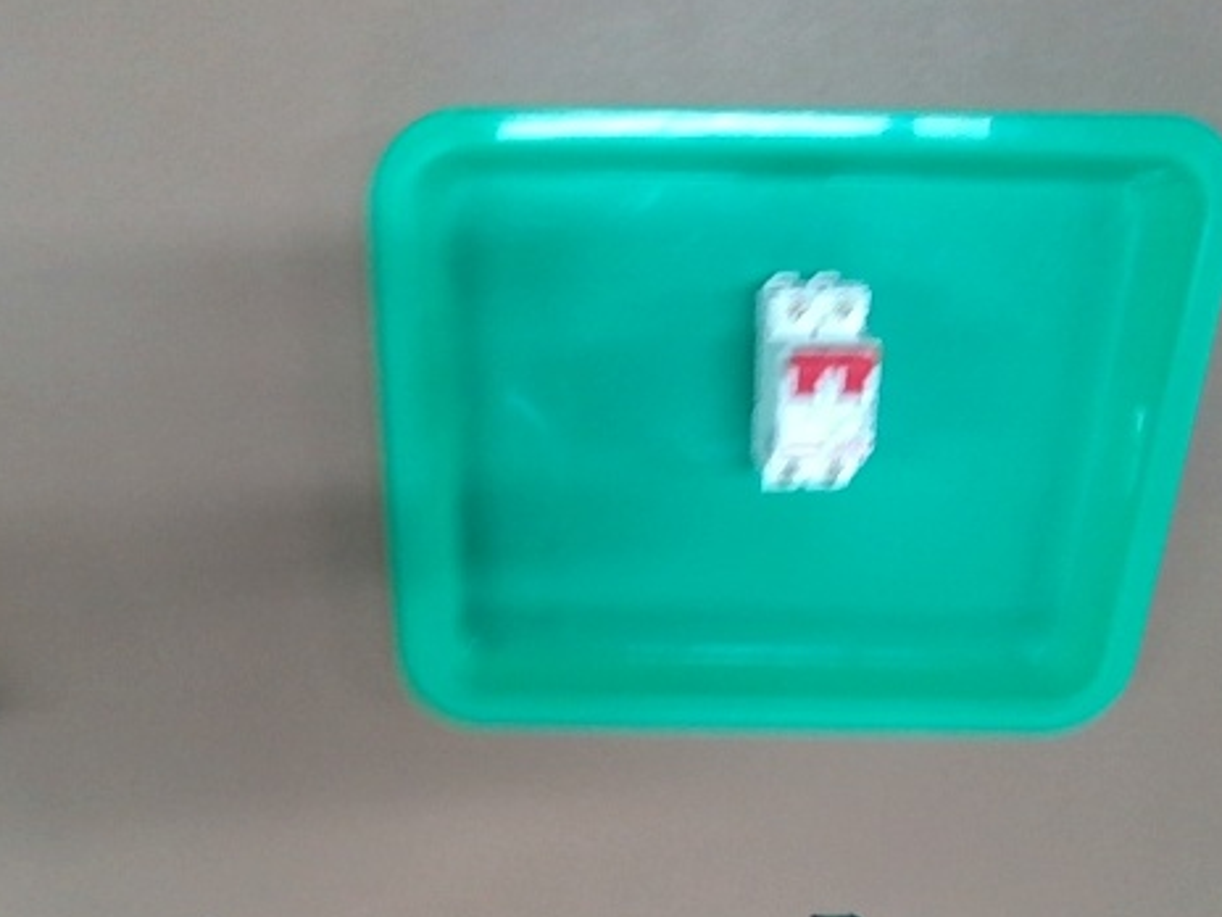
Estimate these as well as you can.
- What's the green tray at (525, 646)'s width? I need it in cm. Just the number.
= 33.0
